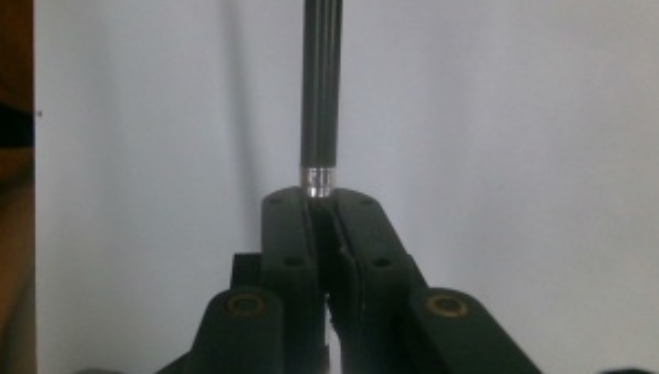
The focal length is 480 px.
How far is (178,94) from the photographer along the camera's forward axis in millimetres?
187

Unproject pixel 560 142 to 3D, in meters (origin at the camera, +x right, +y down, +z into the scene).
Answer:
(0.087, -0.017, 0.193)

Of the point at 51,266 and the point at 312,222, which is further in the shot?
the point at 51,266

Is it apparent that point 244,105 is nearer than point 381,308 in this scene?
No

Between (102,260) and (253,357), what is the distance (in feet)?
0.459

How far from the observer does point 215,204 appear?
0.181 meters

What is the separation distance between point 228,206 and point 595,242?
0.448 feet

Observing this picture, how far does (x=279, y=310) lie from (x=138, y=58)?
0.158 metres

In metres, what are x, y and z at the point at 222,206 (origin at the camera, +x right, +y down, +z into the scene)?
(-0.041, 0.008, 0.181)

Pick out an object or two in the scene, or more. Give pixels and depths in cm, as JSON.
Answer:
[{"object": "metal ferrule", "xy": [315, 178], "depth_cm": 8.7}]

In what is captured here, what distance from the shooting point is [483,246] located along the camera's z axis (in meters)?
0.185

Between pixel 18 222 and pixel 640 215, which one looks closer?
pixel 640 215

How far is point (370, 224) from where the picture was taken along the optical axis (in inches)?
3.30

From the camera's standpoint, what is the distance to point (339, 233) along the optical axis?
8.3 centimetres

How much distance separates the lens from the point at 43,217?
175 millimetres

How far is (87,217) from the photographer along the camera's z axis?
17.7cm

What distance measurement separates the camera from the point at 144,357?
17.0cm

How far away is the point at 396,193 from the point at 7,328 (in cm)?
18.6
